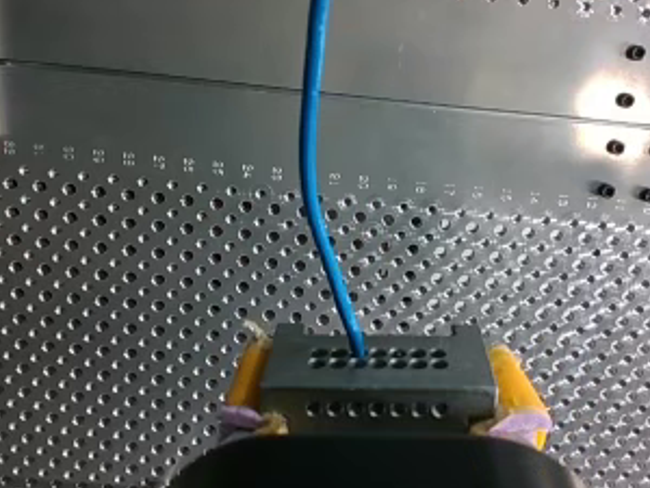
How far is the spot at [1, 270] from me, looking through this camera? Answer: 19.0 inches
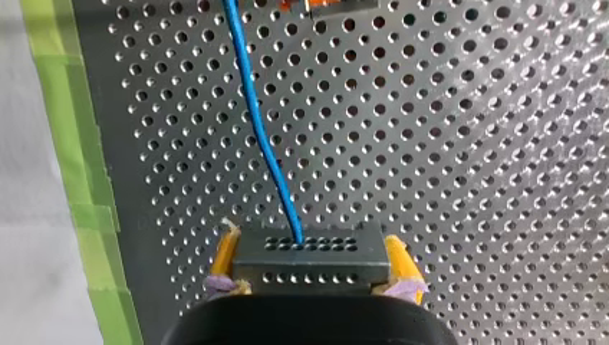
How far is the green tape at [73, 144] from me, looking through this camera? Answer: 14.1 inches
